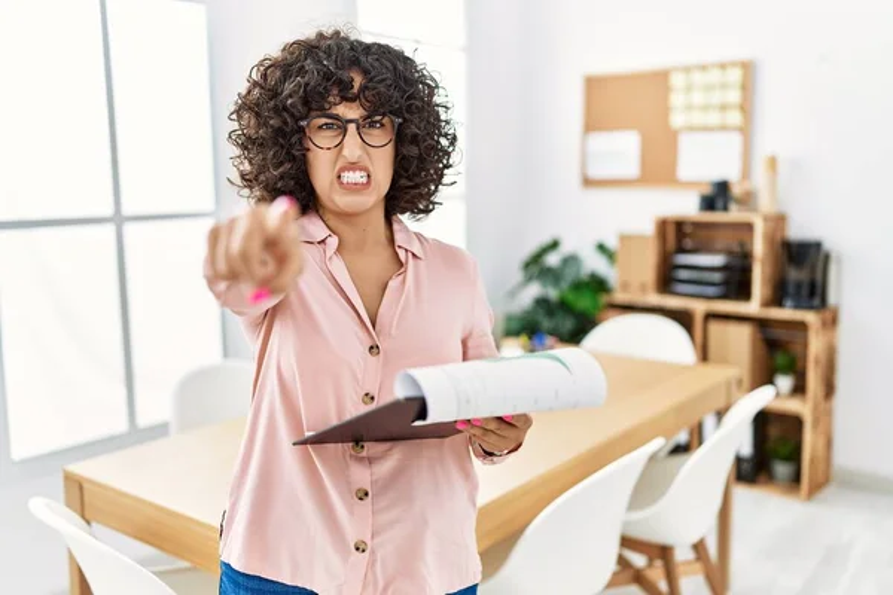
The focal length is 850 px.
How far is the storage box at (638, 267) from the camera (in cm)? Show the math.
Edges: (636, 233), (636, 294)
Actual size ≈ 28.4 cm
Size in pixels = 294 - 233 = 61 px
Distance from the camera = focal length · actual size / size in pixels = 850 · 28.4 / 61 = 395.7 cm
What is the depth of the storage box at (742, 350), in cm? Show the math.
Edges: (742, 320), (743, 392)
Actual size ≈ 31.3 cm
Size in pixels = √((743 - 742)² + (392 - 320)²) = 72 px
Distance from the camera = focal length · actual size / size in pixels = 850 · 31.3 / 72 = 369.5 cm
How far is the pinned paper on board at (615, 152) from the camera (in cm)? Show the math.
Edges: (582, 155), (641, 155)
Actual size ≈ 29.3 cm
Size in pixels = 641 - 582 = 59 px
Distance from the camera = focal length · actual size / size in pixels = 850 · 29.3 / 59 = 422.1 cm
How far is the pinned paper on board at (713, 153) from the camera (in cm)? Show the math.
Edges: (676, 156), (742, 156)
Actual size ≈ 30.7 cm
Size in pixels = 742 - 676 = 66 px
Distance from the camera = focal length · actual size / size in pixels = 850 · 30.7 / 66 = 395.4 cm
